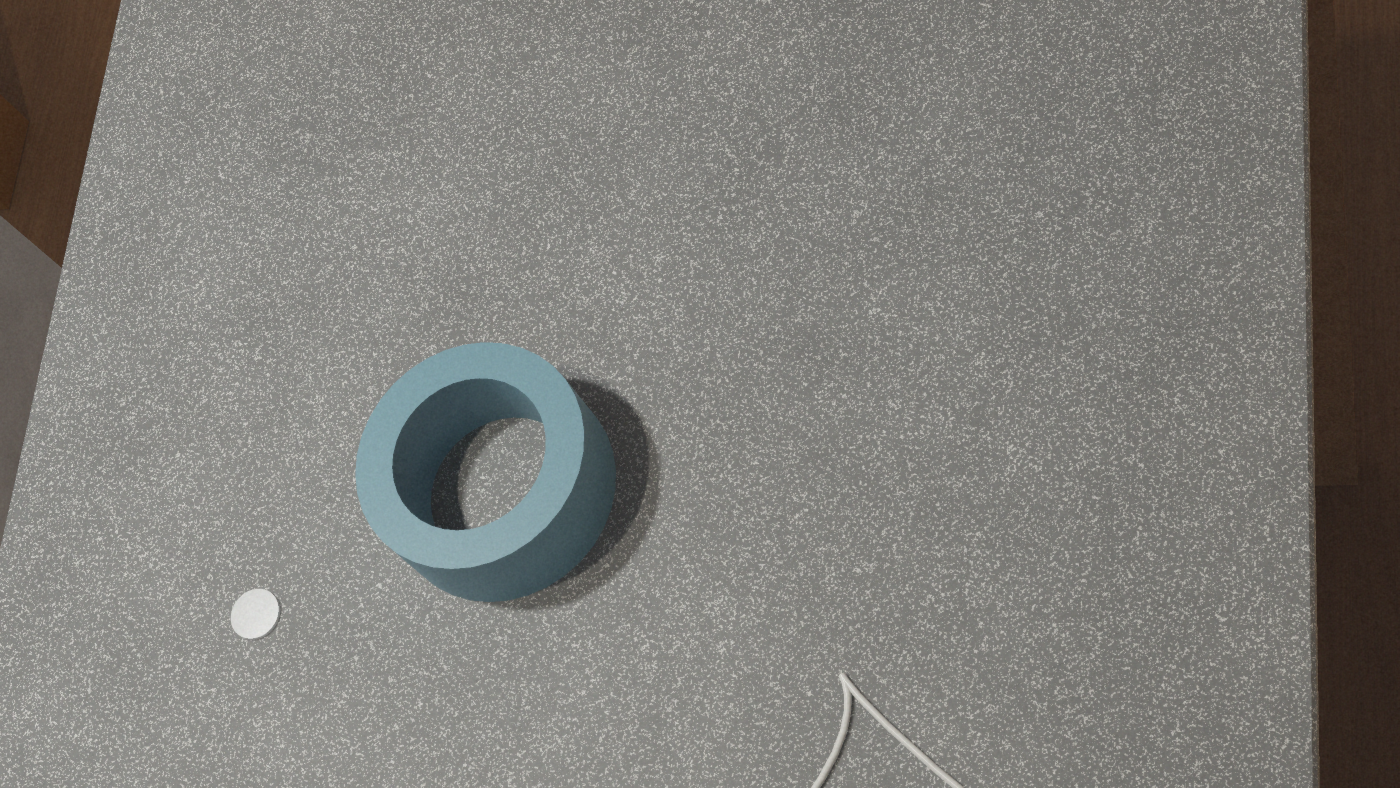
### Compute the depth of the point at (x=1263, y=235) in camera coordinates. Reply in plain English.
104.2 centimeters or so.

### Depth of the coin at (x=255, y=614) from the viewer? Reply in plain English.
Somewhere near 110.5 centimeters.

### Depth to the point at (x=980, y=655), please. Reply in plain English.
It's roughly 99.9 centimeters from the lens.

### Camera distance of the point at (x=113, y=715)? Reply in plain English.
The point at (x=113, y=715) sits about 110.7 centimeters away.

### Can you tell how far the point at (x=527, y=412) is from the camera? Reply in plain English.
Roughly 110.0 centimeters.

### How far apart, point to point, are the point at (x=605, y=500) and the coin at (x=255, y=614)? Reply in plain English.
Roughly 18.4 centimeters.

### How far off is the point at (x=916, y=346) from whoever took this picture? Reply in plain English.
Roughly 106.8 centimeters from the viewpoint.

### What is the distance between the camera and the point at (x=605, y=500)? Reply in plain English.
Its depth is about 106.9 centimeters.

